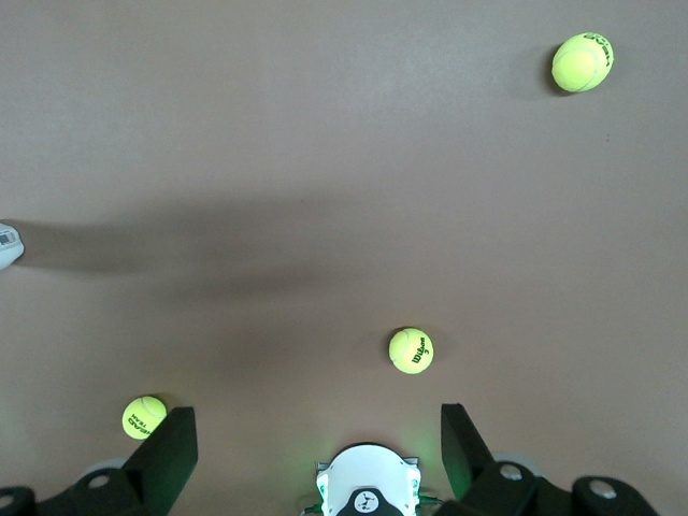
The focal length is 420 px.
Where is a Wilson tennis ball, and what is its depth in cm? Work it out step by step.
Position in the image: (142, 416)
Edge pixels: (127, 433), (157, 399)
Apparent size = sqrt((157 - 127)^2 + (433 - 399)^2) = 45 px
True size ≈ 7.3 cm
Depth = focal length * true size / apparent size = 420 * 7.3 / 45 = 68.1 cm
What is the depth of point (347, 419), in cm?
73.8
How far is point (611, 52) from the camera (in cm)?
50.6
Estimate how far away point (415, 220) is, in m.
0.625
